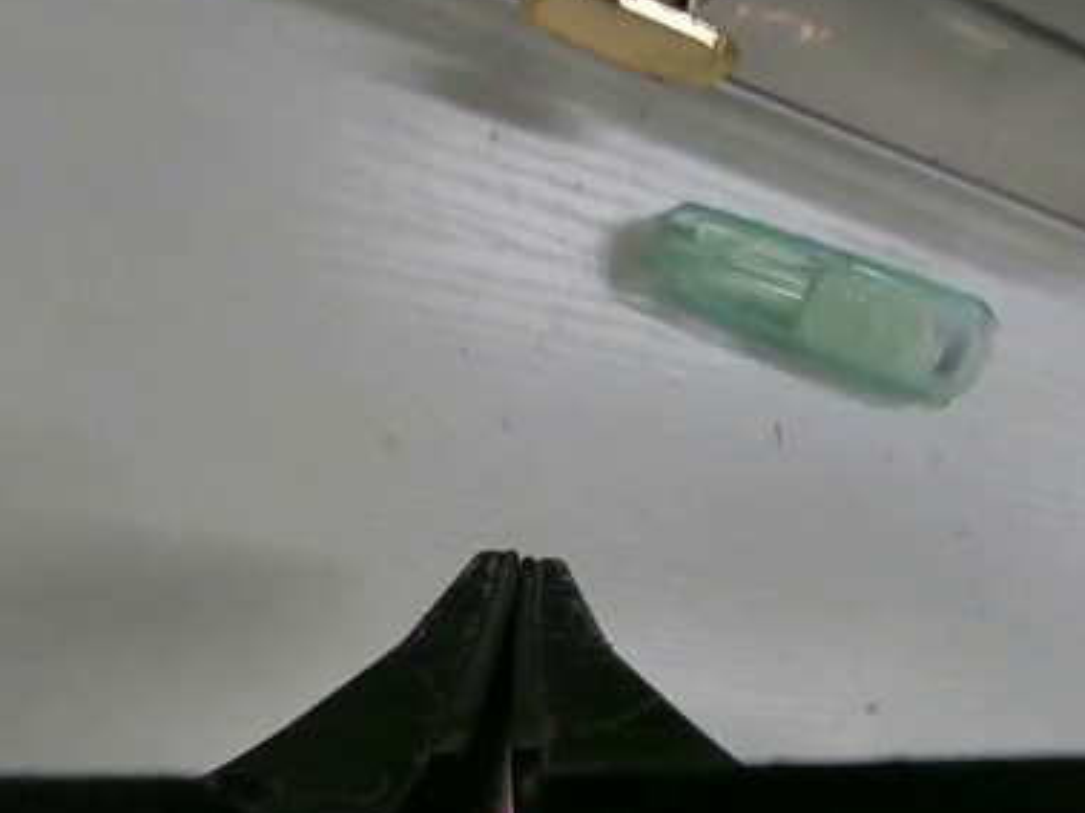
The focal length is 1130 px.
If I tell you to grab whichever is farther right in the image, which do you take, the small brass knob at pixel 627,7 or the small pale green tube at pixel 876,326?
the small pale green tube
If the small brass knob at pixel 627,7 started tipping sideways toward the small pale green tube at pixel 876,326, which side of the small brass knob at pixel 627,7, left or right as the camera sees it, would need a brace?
right
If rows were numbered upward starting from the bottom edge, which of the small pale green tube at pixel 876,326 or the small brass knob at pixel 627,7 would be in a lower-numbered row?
the small pale green tube
